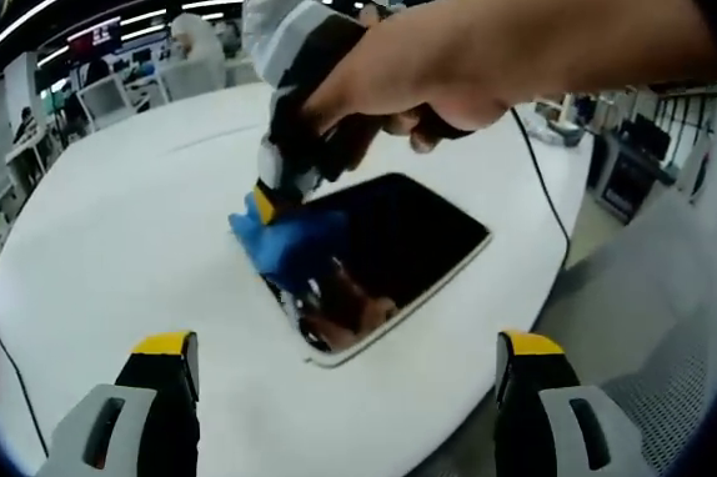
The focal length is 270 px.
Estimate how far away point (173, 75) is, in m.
1.334
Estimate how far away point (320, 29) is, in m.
0.121
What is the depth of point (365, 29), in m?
0.127
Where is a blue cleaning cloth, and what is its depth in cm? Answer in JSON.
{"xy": [291, 250], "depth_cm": 20.1}
